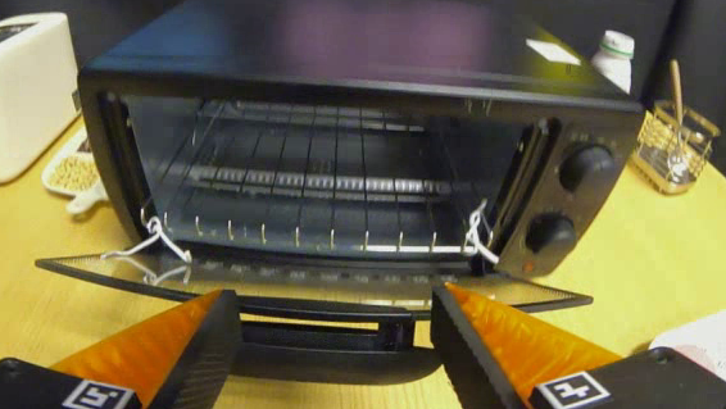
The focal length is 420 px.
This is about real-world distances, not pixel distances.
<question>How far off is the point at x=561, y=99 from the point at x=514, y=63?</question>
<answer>4.8 cm</answer>
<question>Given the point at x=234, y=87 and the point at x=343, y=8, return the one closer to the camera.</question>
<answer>the point at x=234, y=87</answer>
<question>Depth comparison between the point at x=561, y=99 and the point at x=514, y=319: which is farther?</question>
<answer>the point at x=561, y=99</answer>
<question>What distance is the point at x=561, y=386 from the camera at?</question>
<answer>7.7 cm</answer>
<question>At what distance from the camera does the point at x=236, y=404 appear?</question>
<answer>23.6 cm</answer>
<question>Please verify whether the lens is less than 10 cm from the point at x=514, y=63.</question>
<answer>no</answer>
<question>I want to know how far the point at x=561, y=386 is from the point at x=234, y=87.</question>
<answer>18.4 cm</answer>
